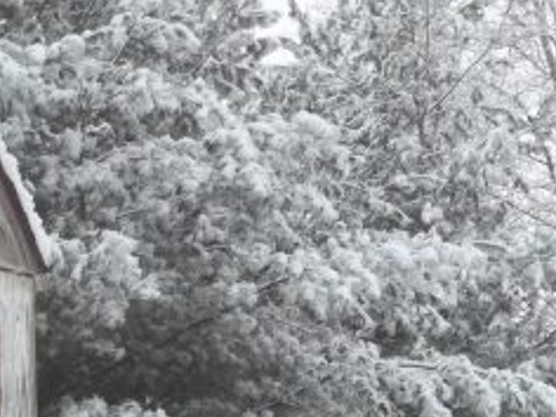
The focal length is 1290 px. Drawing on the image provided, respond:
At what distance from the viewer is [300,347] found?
11.3m

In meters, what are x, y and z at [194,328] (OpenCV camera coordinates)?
(-0.70, 1.00, 10.90)

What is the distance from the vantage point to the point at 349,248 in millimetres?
11241

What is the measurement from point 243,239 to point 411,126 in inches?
229

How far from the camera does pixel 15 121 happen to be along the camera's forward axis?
9.99 metres

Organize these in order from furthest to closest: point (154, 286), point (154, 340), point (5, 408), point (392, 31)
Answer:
1. point (392, 31)
2. point (154, 340)
3. point (154, 286)
4. point (5, 408)

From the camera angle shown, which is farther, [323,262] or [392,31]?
[392,31]

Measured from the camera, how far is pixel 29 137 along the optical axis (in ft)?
33.8

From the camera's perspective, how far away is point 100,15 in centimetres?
1117

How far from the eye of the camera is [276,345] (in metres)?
11.2

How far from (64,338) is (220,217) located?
5.14 ft

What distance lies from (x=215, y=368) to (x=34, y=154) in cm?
245

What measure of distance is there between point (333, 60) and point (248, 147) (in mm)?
6272

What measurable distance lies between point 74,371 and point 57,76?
2425 mm

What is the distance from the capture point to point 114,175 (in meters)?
10.1

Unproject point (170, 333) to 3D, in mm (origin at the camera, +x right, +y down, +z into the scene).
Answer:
(-888, 1033, 10848)

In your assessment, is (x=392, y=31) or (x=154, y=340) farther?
(x=392, y=31)

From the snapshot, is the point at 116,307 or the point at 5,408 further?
the point at 116,307

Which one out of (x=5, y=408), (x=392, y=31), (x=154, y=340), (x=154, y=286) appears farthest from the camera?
(x=392, y=31)

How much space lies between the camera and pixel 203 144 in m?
10.3

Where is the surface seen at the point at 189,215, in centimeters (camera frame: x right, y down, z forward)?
(-71, 5, 1050)

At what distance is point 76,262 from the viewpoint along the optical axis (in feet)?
30.3

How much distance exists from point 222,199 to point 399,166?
543 cm
